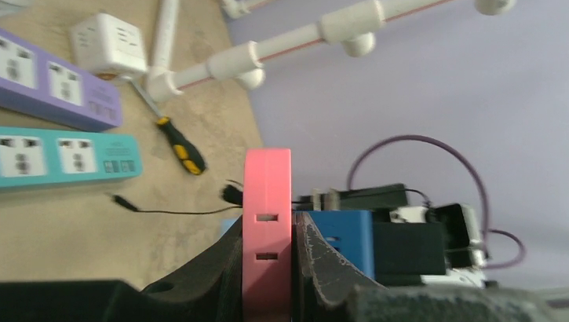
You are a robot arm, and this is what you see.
<question>Compute the depth of the surface at (x=39, y=147) in camera coordinates.
1. 11.6 in
2. 30.4 in
3. 18.8 in</question>
<answer>1. 11.6 in</answer>
<question>What distance is the surface at (x=441, y=301) from the camera at?
1. 1.3 in
2. 4.2 in
3. 2.4 in
4. 7.4 in</question>
<answer>1. 1.3 in</answer>
<question>depth from camera for the surface at (x=498, y=255)
1. 54.5 in
2. 28.9 in</question>
<answer>2. 28.9 in</answer>
<question>Can you tell how far the surface at (x=206, y=44) is from the camera?
1. 26.3 in
2. 9.2 in
3. 18.5 in
4. 13.1 in</question>
<answer>1. 26.3 in</answer>
<question>From the camera, how far is the surface at (x=358, y=75)?
1. 17.8 in
2. 10.8 in
3. 29.6 in</question>
<answer>3. 29.6 in</answer>
